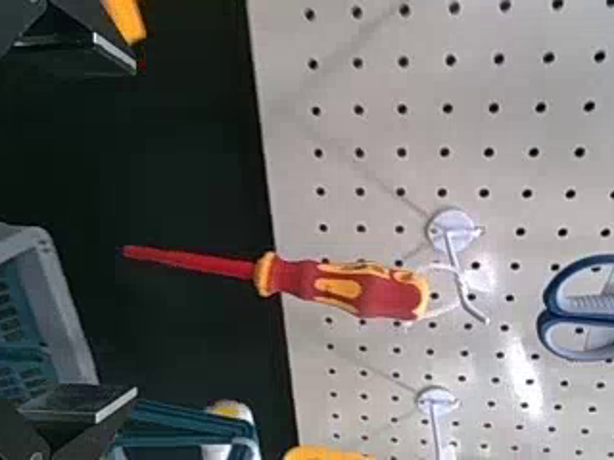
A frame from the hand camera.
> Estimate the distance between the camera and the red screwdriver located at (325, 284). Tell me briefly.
Close to 233mm.
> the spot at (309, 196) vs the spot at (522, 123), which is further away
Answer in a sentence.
The spot at (309, 196) is the farther one.
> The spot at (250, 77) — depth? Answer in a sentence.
The depth is 291mm.
